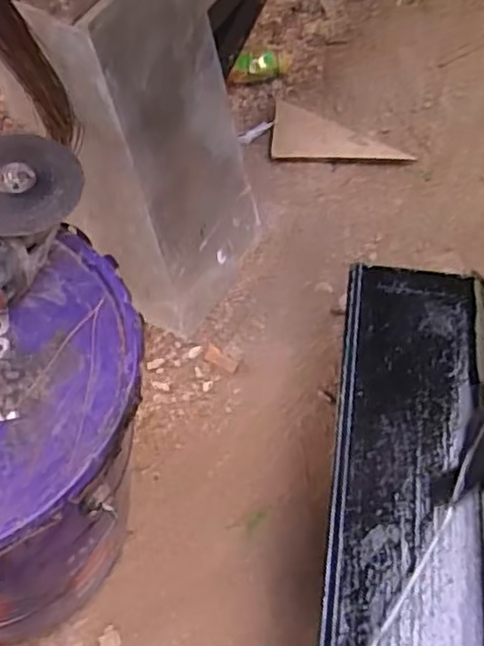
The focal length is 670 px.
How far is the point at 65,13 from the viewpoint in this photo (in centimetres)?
31.6

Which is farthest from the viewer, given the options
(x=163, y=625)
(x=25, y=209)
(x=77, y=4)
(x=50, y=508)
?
(x=163, y=625)

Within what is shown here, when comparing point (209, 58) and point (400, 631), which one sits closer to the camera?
point (400, 631)

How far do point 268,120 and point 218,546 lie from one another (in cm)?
76.5

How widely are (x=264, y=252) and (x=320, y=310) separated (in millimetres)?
131

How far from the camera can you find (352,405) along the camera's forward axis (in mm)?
710

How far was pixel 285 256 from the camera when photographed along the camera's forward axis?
1.02 m

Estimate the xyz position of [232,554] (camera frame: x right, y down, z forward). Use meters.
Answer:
(-0.012, 0.265, 0.790)

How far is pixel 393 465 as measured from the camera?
0.68 meters

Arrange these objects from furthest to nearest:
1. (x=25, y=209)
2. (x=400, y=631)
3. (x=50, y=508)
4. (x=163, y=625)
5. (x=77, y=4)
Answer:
(x=163, y=625) > (x=400, y=631) > (x=25, y=209) > (x=50, y=508) > (x=77, y=4)

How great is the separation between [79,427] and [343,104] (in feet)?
3.04

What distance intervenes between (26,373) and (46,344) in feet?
0.09

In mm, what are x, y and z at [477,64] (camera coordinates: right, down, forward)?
(441, -485, 1253)

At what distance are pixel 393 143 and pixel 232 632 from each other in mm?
803

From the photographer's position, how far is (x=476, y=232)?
1.03m

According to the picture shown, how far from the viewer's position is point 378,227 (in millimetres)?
1040

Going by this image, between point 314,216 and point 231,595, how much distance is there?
22.60 inches

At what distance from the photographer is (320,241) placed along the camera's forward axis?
1036 mm

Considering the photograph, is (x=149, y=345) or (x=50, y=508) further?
(x=149, y=345)

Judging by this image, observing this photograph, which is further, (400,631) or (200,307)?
(200,307)

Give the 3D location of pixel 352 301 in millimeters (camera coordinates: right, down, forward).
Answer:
(124, -24, 762)

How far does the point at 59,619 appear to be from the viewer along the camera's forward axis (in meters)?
0.71

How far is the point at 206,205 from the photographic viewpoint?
86.0cm
